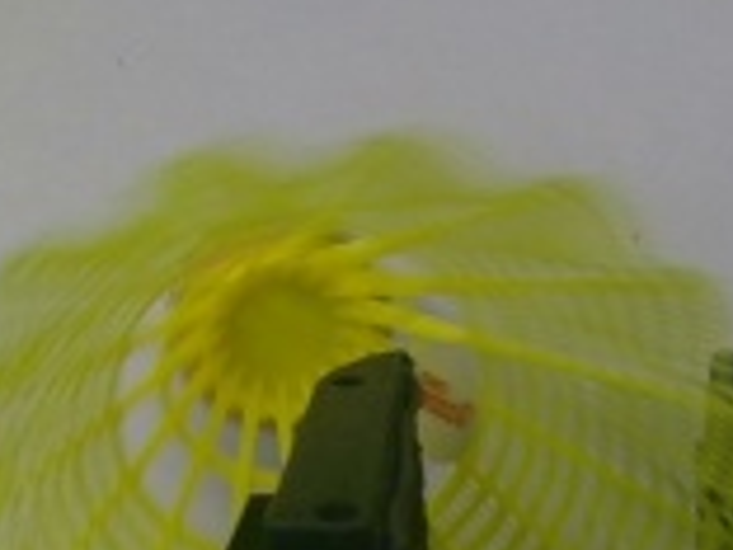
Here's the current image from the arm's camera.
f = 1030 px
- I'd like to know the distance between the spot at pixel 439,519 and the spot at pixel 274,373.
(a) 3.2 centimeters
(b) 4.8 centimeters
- a
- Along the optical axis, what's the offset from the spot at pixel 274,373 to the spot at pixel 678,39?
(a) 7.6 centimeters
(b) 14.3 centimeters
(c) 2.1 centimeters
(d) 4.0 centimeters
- d
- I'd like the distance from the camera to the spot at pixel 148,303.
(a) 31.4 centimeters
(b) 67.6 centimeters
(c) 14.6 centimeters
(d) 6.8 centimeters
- c
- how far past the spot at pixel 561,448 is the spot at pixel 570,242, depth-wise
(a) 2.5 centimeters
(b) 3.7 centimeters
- b
